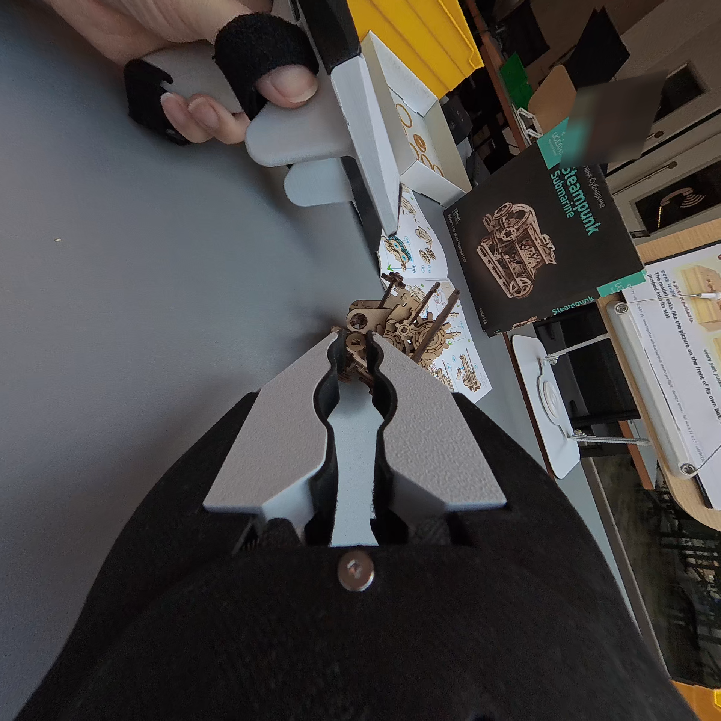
**What's the depth of the spot at pixel column 8, row 169 in this frame?**
0.127 meters, roughly.

**From the camera, how far is the spot at pixel column 610, row 37?**
Around 1.359 meters.

**Tell me which of the spot at pixel column 449, row 277 and the spot at pixel column 704, row 220 is more distant from the lens.**
The spot at pixel column 704, row 220 sits farther back.

**Estimate the camera's range to the spot at pixel column 291, row 516.**
Maybe 0.068 meters.

